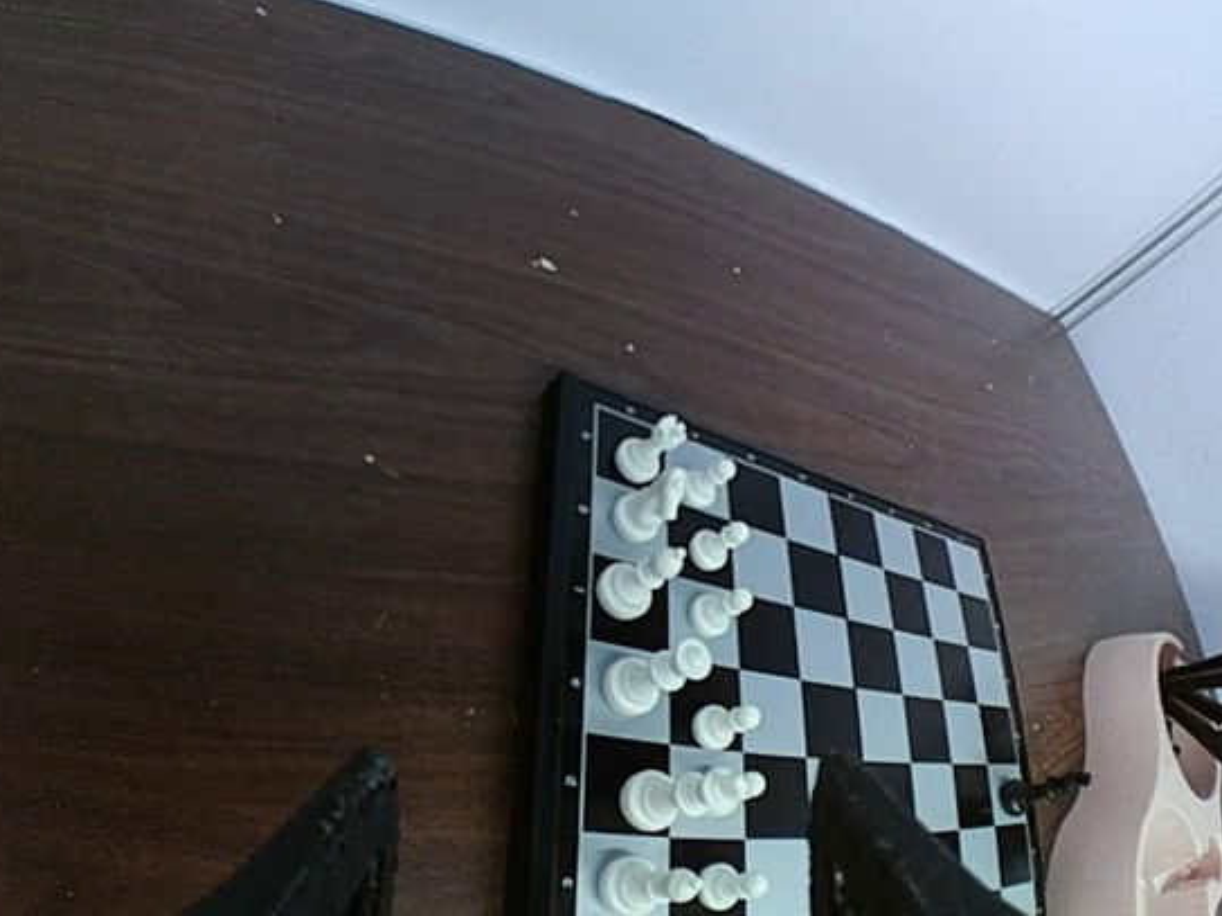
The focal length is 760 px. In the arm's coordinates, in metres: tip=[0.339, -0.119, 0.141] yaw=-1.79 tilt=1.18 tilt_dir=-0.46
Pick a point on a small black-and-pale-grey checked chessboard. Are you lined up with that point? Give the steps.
Small black-and-pale-grey checked chessboard: at (872, 651)
Going straight down, the gripper lands at: (369, 844)
Gap right in the image ≈ 0.201 m
Gap up in the image ≈ 0.091 m
Image right, in the arm's axes = (cos(yaw), sin(yaw)) = (cos(-1.79), sin(-1.79)) = (-0.217, -0.976)
Image up, in the arm's axes = (-sin(yaw), cos(yaw)) = (0.976, -0.217)
Move = gap right × image right + gap up × image up = 0.201 × (-0.217, -0.976) + 0.091 × (0.976, -0.217) = (0.045, -0.216) m
New position = tip + move = (0.339, -0.119) + (0.045, -0.216) = (0.384, -0.335) m
Distance to move = √(0.045² + (-0.216)²) = 0.221 m
Lined up (within 0.02 m)? 0.221 ≥ 0.02, so no
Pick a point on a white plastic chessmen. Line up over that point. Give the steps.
White plastic chessmen: at (626, 584)
Going straight down, the gripper lands at: (369, 844)
Gap right in the image ≈ 0.070 m
Gap up in the image ≈ 0.092 m
Image right, in the arm's axes = (cos(yaw), sin(yaw)) = (cos(-1.79), sin(-1.79)) = (-0.217, -0.976)
Image up, in the arm's axes = (-sin(yaw), cos(yaw)) = (0.976, -0.217)
Move = gap right × image right + gap up × image up = 0.070 × (-0.217, -0.976) + 0.092 × (0.976, -0.217) = (0.075, -0.088) m
New position = tip + move = (0.339, -0.119) + (0.075, -0.088) = (0.414, -0.207) m
Distance to move = √(0.075² + (-0.088)²) = 0.116 m
Lined up before moving (within 0.02 m)? 0.116 ≥ 0.02, so no
